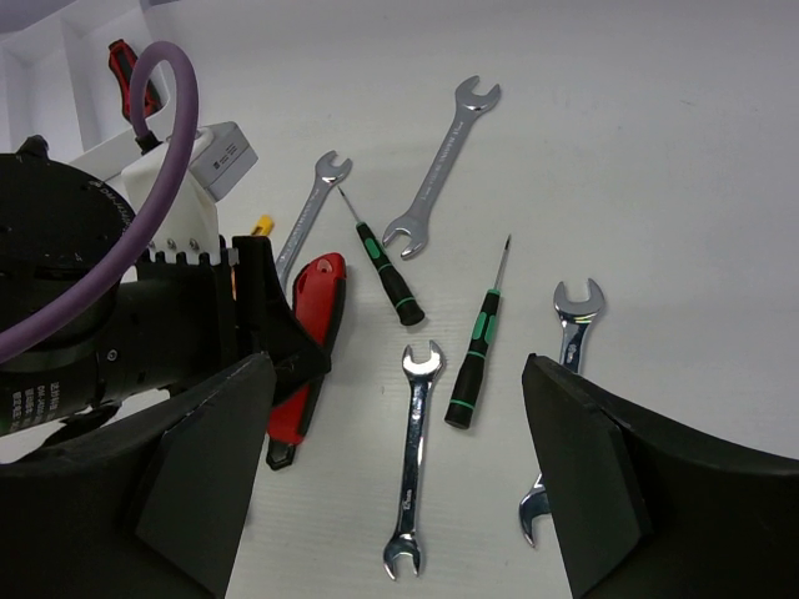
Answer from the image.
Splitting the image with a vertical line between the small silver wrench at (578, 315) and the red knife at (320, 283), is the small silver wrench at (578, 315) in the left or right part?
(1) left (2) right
(2) right
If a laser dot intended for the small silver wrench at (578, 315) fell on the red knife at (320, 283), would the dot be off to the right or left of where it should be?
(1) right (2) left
(2) left
